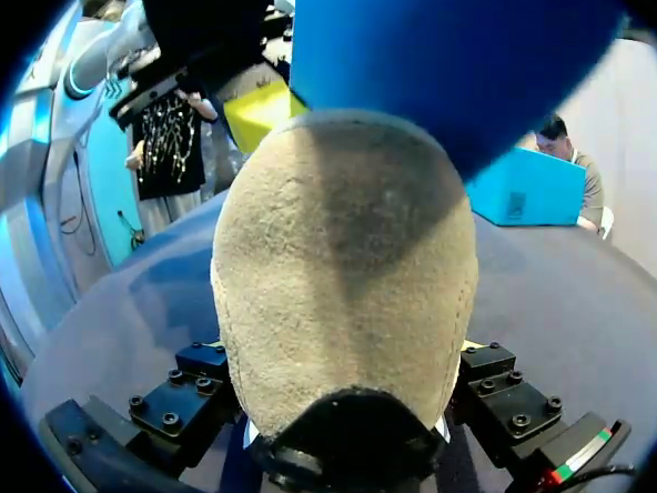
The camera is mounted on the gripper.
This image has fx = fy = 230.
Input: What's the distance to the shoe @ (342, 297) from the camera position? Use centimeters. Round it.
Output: Approximately 5 cm.
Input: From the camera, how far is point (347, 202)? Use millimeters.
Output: Approximately 49 mm.
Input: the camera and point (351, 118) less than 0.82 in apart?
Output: No.
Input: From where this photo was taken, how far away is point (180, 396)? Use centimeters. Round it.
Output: Approximately 5 cm.
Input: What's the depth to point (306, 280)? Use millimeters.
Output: Approximately 51 mm.
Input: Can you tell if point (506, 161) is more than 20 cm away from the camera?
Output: Yes.
